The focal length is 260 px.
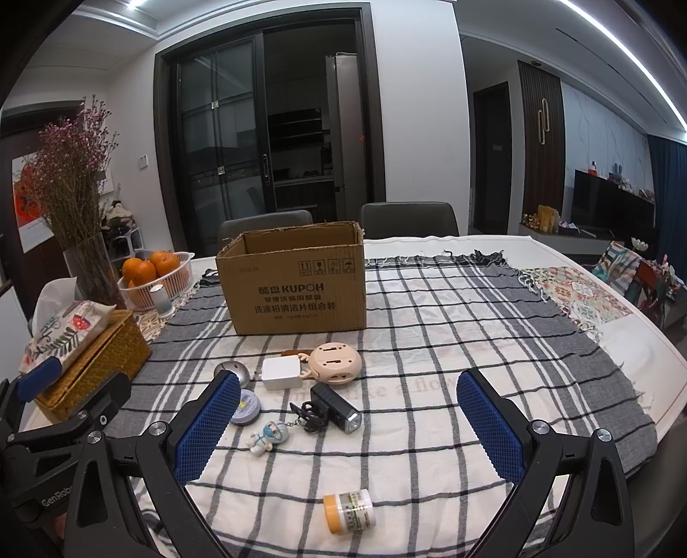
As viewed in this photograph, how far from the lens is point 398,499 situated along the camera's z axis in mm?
195

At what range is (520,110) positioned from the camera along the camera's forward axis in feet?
6.003

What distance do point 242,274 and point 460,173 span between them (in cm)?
163.5

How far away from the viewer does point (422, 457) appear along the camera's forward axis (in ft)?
0.768

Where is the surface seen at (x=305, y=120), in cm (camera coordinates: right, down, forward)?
(-56.0, -236.1, 297.0)

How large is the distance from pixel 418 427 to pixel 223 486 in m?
0.229

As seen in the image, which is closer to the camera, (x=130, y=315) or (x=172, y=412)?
(x=172, y=412)

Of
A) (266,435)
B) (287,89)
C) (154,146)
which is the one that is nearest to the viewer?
(266,435)

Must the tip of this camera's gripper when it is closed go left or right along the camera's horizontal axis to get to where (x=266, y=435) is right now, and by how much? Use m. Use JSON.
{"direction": "left", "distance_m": 0.089}

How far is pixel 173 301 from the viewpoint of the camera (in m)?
0.586

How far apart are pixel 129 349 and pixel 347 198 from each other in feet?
5.605

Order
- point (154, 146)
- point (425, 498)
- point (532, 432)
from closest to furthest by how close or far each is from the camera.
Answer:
point (532, 432), point (425, 498), point (154, 146)

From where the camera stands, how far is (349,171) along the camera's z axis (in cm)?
170.7

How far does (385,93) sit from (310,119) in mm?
2185

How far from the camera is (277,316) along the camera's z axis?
0.420 m

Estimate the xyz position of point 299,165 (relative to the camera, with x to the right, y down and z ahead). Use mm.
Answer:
(-700, -1883, 3456)

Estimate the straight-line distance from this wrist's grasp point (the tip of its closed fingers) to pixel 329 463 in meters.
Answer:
0.178

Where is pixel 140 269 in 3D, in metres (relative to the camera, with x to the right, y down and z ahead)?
(-0.513, -0.064, 0.505)

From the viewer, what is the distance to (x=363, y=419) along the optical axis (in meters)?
0.288

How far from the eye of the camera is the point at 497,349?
0.365 metres

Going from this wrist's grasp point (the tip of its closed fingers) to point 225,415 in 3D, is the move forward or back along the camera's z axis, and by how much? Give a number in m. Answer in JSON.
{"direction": "back", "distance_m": 0.037}

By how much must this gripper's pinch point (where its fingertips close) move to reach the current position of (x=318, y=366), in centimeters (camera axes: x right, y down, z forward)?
(-3.8, 5.3, 19.5)

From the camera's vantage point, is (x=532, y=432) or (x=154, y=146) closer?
(x=532, y=432)

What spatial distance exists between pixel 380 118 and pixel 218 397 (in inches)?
66.25

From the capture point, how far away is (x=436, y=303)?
49.6 centimetres

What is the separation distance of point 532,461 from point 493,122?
3.725 m

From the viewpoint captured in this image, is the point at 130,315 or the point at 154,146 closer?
the point at 130,315
